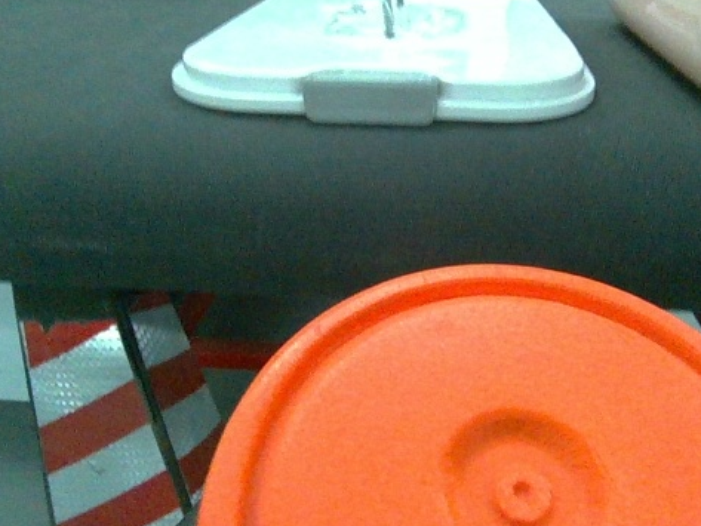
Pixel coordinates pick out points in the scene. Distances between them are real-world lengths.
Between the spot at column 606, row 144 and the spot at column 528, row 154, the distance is 0.039 m.
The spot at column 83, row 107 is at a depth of 0.322 m.
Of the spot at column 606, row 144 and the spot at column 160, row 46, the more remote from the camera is the spot at column 160, row 46.
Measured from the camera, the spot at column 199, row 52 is 0.332 m away.
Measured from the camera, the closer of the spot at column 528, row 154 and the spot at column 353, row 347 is the spot at column 353, row 347.
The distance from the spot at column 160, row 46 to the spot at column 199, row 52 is 0.115 m.
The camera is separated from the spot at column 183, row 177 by 0.275 m.
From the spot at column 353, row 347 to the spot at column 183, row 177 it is 0.219 m.
